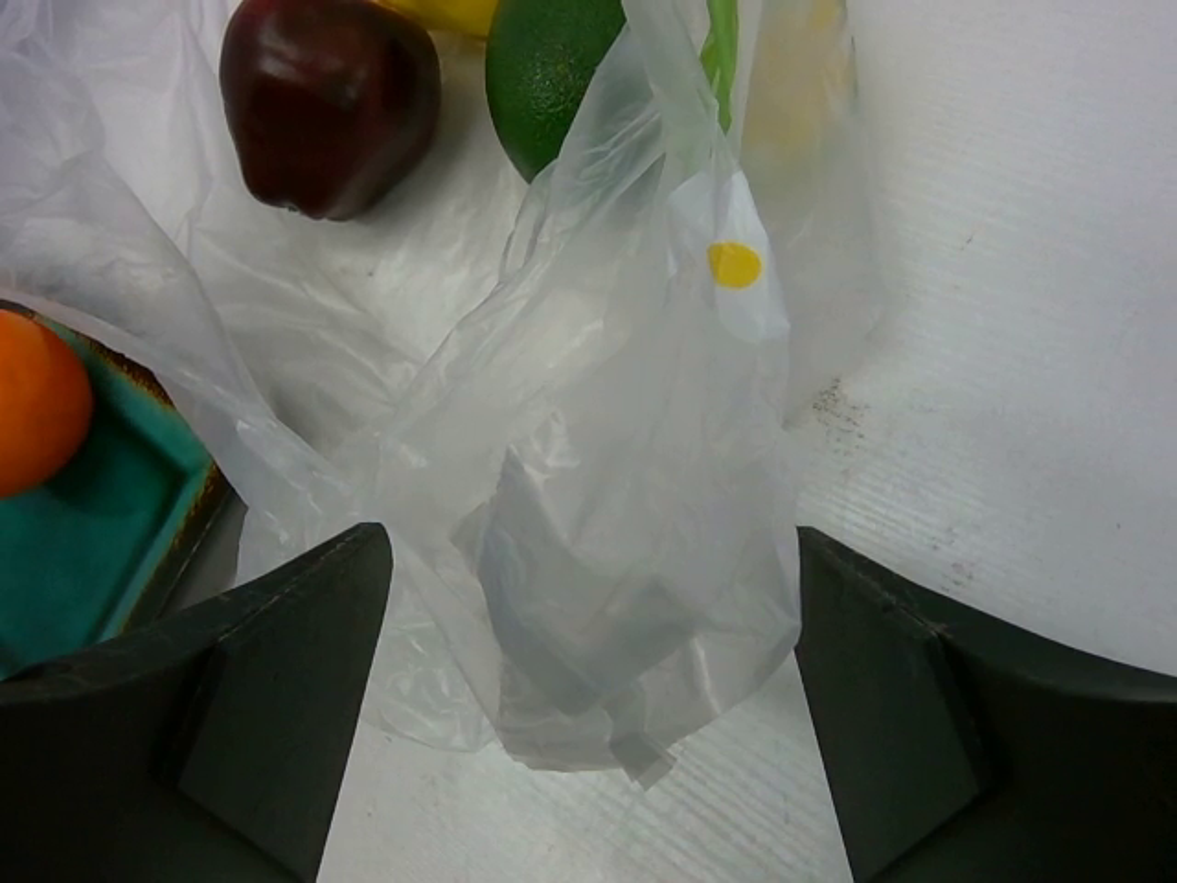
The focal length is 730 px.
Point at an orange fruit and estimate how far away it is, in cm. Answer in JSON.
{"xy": [46, 400], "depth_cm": 28.7}
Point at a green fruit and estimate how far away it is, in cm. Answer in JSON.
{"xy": [545, 45], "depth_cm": 20.7}
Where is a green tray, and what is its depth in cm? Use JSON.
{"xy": [100, 543], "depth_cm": 30.2}
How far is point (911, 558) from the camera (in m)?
0.202
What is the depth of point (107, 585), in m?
0.295
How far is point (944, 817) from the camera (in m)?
0.082
